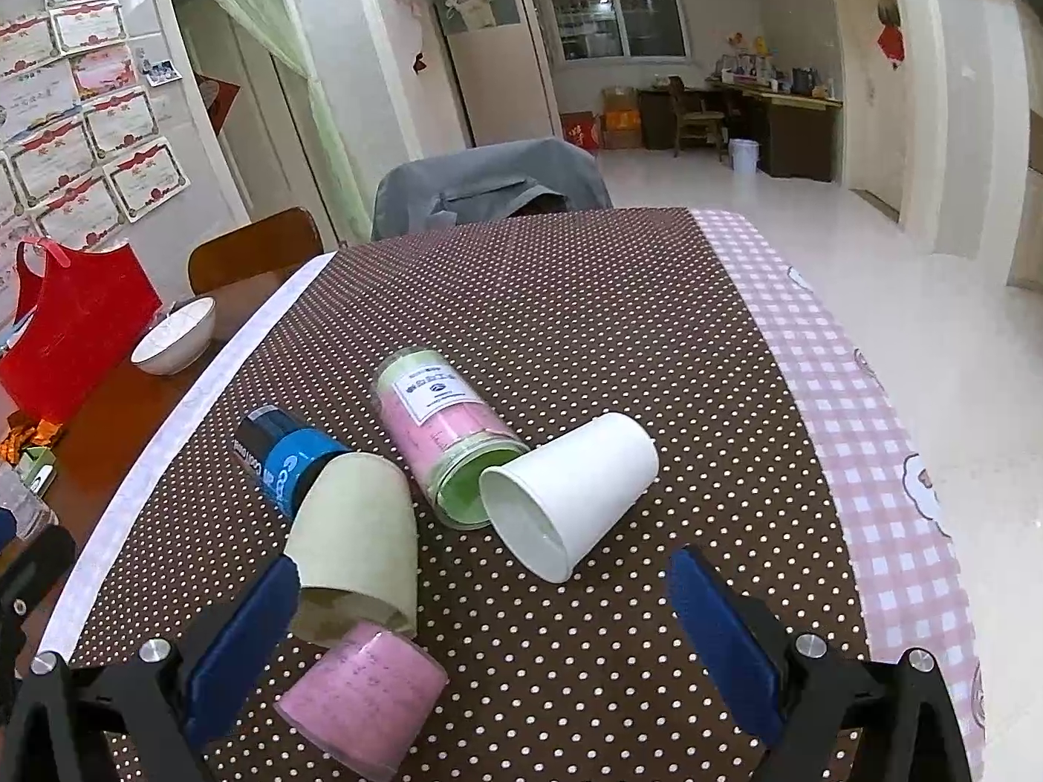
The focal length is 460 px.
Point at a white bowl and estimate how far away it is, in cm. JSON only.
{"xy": [181, 339], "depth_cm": 55.7}
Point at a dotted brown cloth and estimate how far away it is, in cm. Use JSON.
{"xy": [582, 757], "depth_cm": 17.5}
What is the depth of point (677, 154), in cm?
335.8
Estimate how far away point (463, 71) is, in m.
2.87
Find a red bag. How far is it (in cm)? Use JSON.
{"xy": [99, 301], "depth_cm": 69.1}
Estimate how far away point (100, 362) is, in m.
0.71
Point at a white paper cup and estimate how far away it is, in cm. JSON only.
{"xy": [553, 503], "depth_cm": 21.4}
